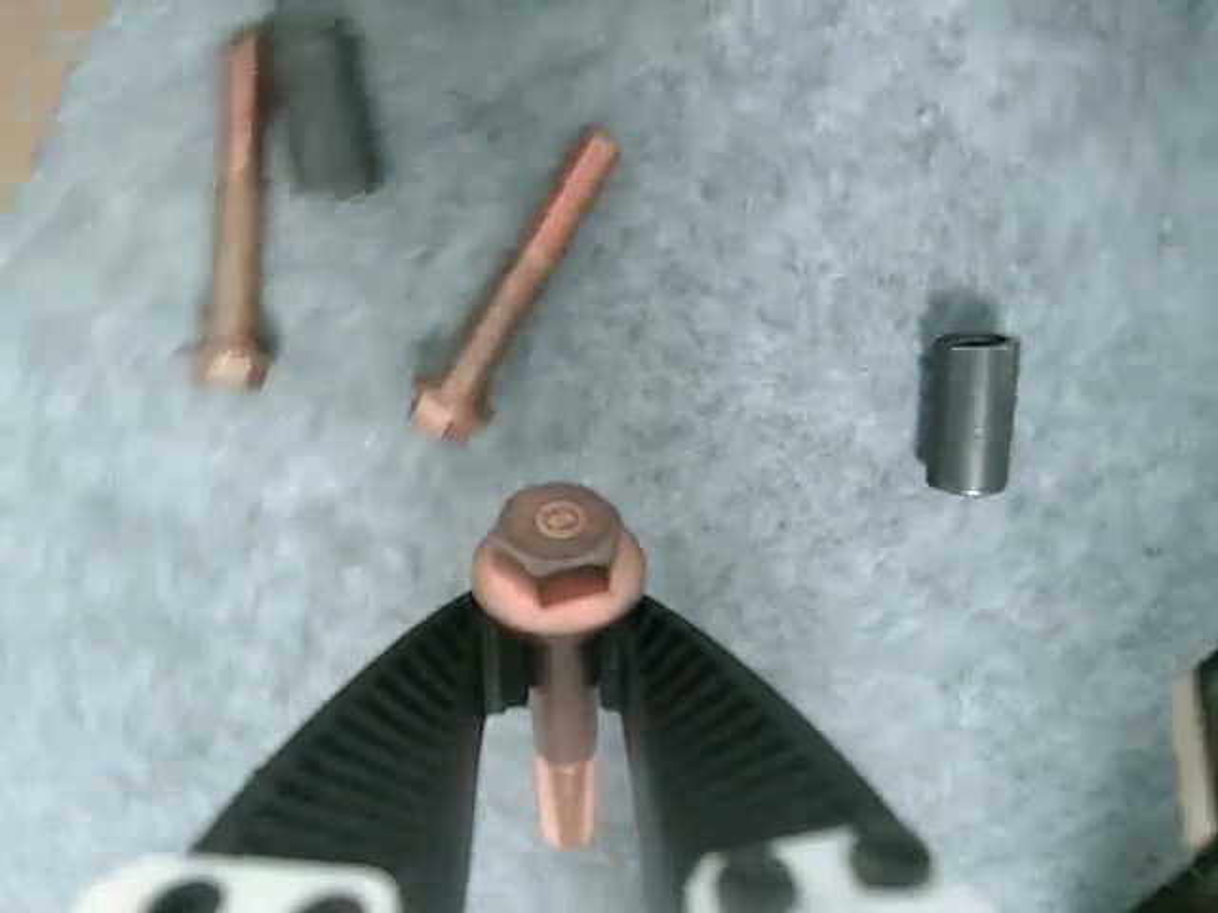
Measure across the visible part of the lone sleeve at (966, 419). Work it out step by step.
True span ≈ 3.6 cm
Endpoints: (960, 495), (973, 334)
Span in the image = √((973 − 960)² + (495 − 334)²) = 162 px
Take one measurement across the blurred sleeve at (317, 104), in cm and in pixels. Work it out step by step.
True span ≈ 1.8 cm
Endpoints: (277, 112), (367, 96)
Span in the image = √((367 − 277)² + (112 − 96)²) = 91 px
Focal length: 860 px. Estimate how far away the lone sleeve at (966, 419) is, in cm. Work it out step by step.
Depth = focal length × true span ÷ span in the image = 860 × 3.6 ÷ 162 = 19.1 cm
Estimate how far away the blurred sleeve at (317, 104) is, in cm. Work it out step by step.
Depth = focal length × true span ÷ span in the image = 860 × 1.8 ÷ 91 = 17.0 cm
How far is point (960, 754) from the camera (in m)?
0.230
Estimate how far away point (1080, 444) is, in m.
0.205
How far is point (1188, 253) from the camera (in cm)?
19.1
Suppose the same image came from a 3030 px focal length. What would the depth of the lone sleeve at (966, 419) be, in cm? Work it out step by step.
Depth = focal length × true span ÷ span in the image = 3030 × 3.6 ÷ 162 = 67.3 cm
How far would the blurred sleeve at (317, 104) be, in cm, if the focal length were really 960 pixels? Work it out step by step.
Depth = focal length × true span ÷ span in the image = 960 × 1.8 ÷ 91 = 19.0 cm
